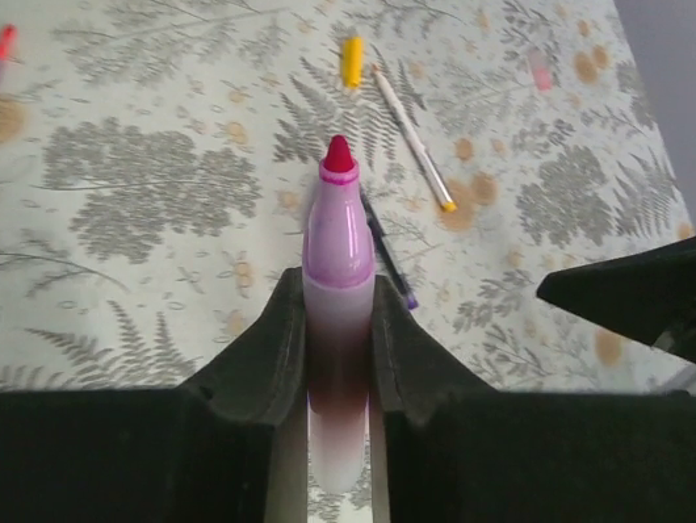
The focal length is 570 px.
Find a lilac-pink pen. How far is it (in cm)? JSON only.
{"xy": [336, 263], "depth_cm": 10.9}
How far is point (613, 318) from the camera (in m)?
0.240
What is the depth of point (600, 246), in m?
0.572
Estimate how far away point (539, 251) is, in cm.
52.2
